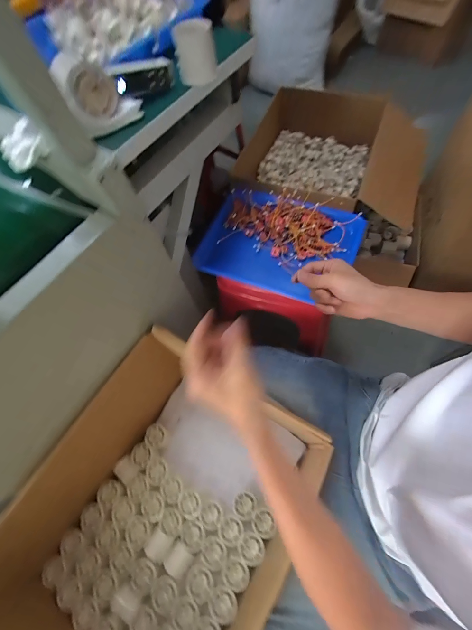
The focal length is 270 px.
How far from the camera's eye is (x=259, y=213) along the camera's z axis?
65.6 cm

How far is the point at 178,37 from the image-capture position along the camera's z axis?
381mm

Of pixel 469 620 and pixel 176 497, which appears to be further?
pixel 176 497

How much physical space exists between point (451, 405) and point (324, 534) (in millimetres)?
203

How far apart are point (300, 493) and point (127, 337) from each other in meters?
0.47

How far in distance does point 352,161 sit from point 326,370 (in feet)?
3.08

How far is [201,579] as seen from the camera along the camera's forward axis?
0.56m

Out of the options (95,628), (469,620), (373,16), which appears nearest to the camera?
(469,620)

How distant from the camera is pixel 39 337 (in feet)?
1.79

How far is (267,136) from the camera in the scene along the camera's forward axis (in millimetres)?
1235

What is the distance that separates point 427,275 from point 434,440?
2.699 ft

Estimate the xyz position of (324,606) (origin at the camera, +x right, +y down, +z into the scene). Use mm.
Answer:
(86, 282, 243)

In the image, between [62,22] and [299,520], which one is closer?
[299,520]

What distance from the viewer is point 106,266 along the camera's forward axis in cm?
56.6

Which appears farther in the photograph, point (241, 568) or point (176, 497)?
point (176, 497)

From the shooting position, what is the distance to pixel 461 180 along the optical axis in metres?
0.68

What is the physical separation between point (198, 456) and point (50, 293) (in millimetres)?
518

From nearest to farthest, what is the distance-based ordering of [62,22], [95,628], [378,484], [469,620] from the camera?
[469,620] → [378,484] → [62,22] → [95,628]

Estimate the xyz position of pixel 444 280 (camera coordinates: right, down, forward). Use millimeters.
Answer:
(743, -119, 909)

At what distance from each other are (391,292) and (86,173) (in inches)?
17.49

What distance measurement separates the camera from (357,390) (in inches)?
20.85

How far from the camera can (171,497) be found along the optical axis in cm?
63.6

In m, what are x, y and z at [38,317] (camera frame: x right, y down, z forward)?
(-0.375, 0.007, 0.537)
